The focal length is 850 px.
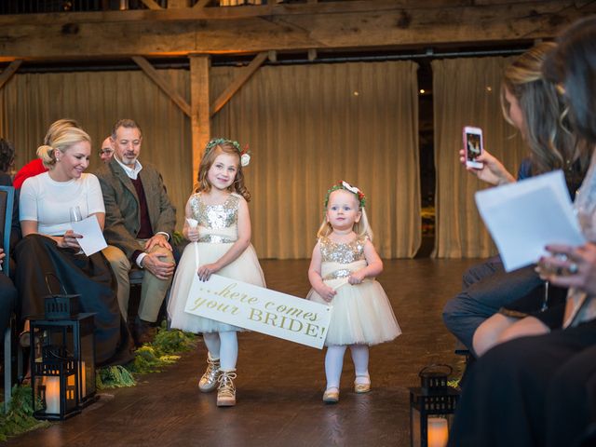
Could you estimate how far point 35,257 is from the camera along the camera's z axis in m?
3.91

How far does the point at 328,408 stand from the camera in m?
3.61

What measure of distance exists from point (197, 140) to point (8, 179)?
5929 mm

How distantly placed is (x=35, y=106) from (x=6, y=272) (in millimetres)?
9425

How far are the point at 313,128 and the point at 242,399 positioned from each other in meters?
8.58

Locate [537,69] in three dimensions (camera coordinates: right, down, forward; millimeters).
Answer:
(649, -417, 2305)

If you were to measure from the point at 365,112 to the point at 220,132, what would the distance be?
84.3 inches

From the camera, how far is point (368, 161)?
12047 millimetres

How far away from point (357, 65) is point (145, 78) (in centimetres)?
305

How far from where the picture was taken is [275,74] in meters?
12.1

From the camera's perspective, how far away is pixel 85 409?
12.0ft

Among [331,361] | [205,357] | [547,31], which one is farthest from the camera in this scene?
[547,31]

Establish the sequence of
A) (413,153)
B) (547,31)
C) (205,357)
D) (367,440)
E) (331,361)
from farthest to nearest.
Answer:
(413,153) > (547,31) > (205,357) > (331,361) > (367,440)

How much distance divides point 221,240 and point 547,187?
244cm

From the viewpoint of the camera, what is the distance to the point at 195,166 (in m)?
10.6

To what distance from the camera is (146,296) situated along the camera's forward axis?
16.4 ft

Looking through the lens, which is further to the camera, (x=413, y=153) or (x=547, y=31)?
(x=413, y=153)

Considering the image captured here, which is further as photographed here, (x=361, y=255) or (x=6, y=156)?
(x=6, y=156)

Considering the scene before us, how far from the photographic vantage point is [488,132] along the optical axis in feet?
39.0

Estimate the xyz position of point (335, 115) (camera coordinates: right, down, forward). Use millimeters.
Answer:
(536, -1541, 12102)

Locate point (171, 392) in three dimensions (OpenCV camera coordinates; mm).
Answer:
(-591, 792, 3994)

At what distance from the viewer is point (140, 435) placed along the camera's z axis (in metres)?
3.24

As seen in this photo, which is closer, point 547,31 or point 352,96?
point 547,31
